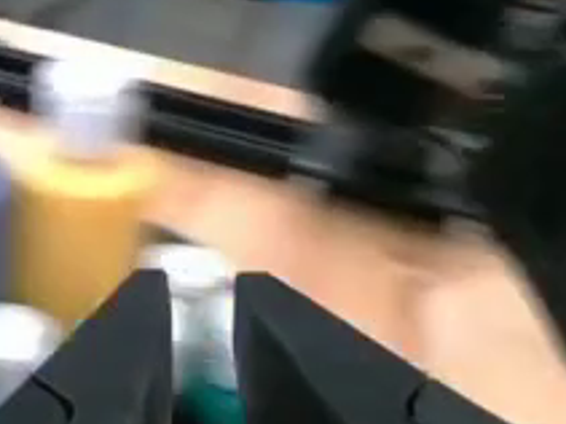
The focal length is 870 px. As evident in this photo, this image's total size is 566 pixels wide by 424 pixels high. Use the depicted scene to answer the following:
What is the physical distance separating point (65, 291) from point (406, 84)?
126 millimetres

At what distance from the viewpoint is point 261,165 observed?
61.7 centimetres

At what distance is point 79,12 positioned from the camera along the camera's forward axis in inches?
125.05

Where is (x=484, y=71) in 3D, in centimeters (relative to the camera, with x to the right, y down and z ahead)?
(5.1, -3.7, 23.7)

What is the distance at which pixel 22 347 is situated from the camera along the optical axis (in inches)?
9.85

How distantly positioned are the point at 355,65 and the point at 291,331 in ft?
0.533

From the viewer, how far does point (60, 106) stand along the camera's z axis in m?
0.271

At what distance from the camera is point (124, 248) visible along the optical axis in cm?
28.1

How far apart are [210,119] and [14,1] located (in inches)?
107.79

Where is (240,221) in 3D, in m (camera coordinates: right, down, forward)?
(-0.029, 0.005, 0.554)

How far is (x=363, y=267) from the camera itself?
0.539 metres

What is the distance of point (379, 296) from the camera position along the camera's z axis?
0.516m

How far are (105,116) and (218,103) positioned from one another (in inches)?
15.88

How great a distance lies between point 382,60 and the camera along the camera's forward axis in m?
0.239

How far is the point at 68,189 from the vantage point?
268 mm

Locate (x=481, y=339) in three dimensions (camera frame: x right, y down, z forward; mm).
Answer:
(104, 68, 501)
